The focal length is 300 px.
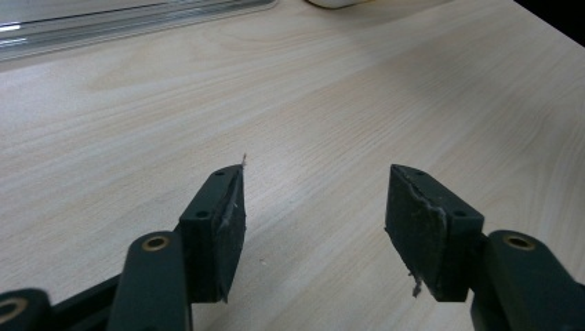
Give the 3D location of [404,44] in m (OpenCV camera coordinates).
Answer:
(0.096, -0.103, 0.254)

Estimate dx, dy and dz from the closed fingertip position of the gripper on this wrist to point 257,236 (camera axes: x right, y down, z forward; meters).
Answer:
(-0.024, 0.022, 0.011)

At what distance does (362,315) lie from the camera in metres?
0.119

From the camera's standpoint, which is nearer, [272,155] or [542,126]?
[272,155]

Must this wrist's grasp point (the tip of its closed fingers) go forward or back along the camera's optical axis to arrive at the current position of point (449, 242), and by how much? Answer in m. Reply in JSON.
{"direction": "back", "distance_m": 0.044}

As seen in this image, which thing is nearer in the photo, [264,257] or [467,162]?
[264,257]

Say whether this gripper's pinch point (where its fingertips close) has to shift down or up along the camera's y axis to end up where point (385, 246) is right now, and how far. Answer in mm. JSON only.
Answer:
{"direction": "down", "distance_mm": 30}

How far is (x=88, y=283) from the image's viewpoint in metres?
0.099

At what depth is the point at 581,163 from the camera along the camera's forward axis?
22.8cm

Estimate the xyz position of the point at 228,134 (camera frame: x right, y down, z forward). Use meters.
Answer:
(-0.032, -0.016, 0.149)

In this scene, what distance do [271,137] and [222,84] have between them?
0.042 metres

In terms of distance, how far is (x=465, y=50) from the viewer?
282 millimetres

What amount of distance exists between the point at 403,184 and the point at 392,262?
0.061 meters

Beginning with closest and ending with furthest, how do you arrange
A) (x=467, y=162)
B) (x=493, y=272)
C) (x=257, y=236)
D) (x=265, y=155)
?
1. (x=493, y=272)
2. (x=257, y=236)
3. (x=265, y=155)
4. (x=467, y=162)

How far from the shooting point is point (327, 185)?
0.492 ft

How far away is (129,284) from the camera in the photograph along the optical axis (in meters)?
0.053

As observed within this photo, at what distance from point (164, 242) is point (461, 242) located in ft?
0.222

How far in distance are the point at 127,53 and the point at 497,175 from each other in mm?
234

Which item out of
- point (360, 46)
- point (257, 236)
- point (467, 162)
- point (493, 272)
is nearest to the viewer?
point (493, 272)

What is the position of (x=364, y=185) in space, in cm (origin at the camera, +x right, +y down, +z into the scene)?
(3.8, 1.0, 15.7)

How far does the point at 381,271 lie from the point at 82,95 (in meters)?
0.158

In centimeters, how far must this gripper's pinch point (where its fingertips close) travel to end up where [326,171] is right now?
4.2

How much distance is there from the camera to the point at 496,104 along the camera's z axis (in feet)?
0.800

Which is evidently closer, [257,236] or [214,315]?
[214,315]

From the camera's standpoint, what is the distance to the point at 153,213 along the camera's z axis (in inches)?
4.64

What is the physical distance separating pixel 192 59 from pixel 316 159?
91 millimetres

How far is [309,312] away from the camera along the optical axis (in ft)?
0.374
